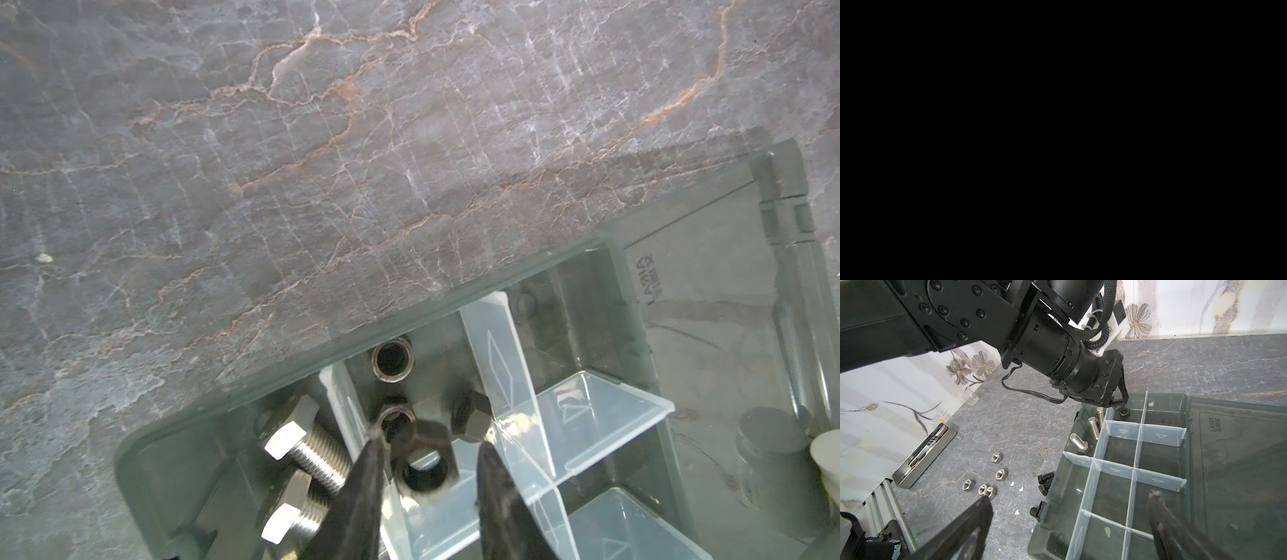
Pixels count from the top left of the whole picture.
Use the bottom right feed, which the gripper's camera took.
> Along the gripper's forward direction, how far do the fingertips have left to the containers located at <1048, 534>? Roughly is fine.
0.09 meters in the pointing direction.
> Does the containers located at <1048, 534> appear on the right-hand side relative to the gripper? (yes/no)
No
